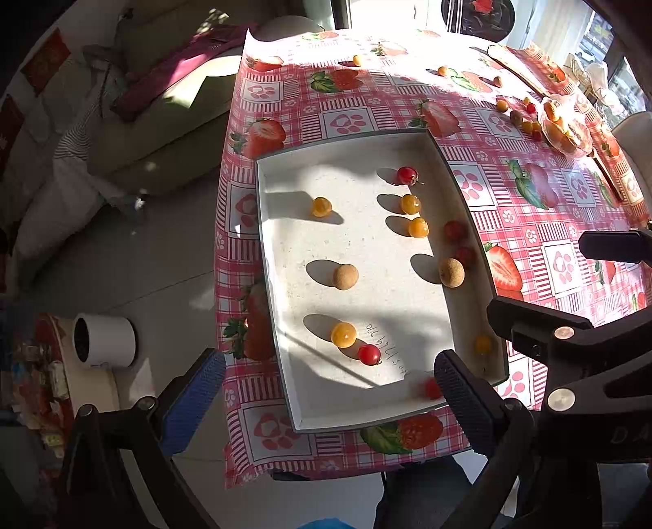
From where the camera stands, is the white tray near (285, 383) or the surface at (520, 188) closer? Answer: From the camera's viewpoint, the closer of the white tray near (285, 383) and the surface at (520, 188) is the white tray near (285, 383).
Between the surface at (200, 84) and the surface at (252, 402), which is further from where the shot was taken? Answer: In this photo, of the surface at (252, 402) and the surface at (200, 84), the more distant one is the surface at (200, 84).
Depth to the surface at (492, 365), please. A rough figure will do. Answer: The camera depth at the surface at (492, 365) is 204 millimeters.
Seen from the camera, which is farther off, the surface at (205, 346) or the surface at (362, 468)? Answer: Of the surface at (205, 346) and the surface at (362, 468), the one with the larger depth is the surface at (205, 346).
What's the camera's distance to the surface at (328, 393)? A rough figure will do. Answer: Along the camera's viewing axis, the surface at (328, 393) is 228 millimeters out.
